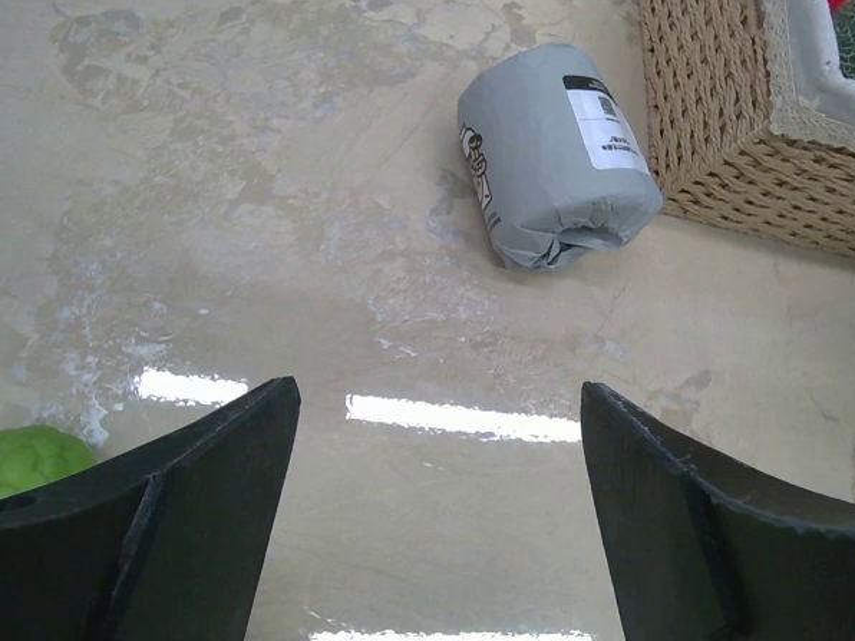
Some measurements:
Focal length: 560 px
<question>Which side of the grey paper towel roll, right or left, should a spoon go if it must sit between the grey paper towel roll and the green fruit located at (39, 455) in the picture?</question>
<answer>left</answer>
<question>Which side of the grey paper towel roll, left or right in the image, would need padding to protect it from a sideways knock against the green fruit located at (39, 455)?</question>
<answer>left</answer>
